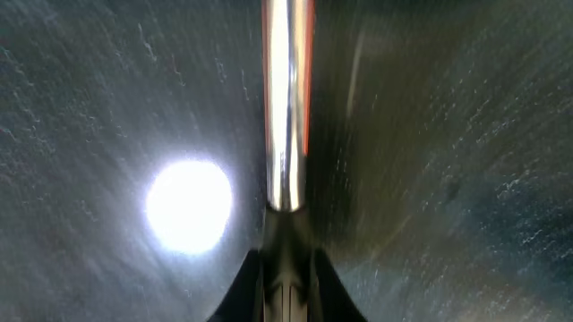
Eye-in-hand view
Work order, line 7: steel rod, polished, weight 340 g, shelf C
Q1. Give the depth of the point at x=447, y=137 relative to the camera. Report lengths in cm.
A1. ~11.5 cm

Q2. Estimate how far from the lens the point at x=557, y=98 is. Report lengths in cm.
A2. ~11.3 cm

Q3. Where along the depth axis is the point at x=286, y=106, counting from the camera in cm?
A3. ~10.5 cm

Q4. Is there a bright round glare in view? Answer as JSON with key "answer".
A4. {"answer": "yes"}

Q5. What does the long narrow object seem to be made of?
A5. It seems to be made of shiny metal.

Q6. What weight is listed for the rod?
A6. The listed weight is 340 g.

Q7. I'd like the distance from the camera to the point at x=199, y=38. Report lengths in cm.
A7. ~11.0 cm

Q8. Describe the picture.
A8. A blurry close-up shows a shiny, narrow rod-like object above a dark, scuffed surface, with a bright round glare to its left and dark gripper tips at the bottom.

